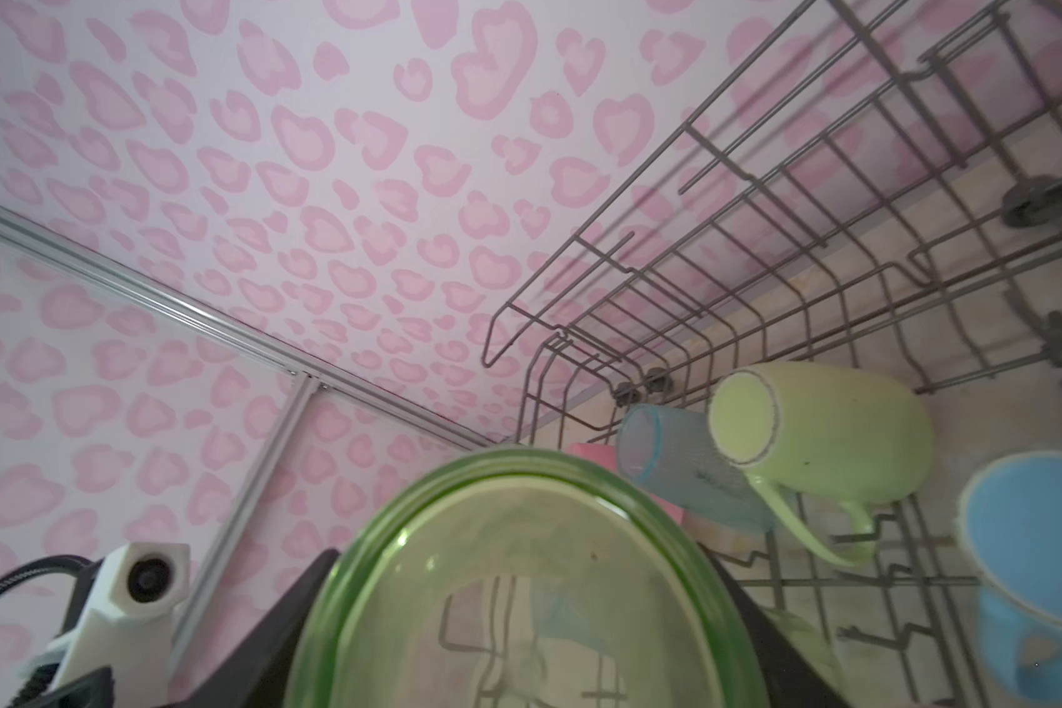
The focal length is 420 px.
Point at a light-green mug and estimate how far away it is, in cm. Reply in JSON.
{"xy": [824, 430], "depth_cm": 23.6}
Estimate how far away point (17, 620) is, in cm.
48.7
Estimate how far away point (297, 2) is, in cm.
38.6
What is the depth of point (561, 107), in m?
0.411
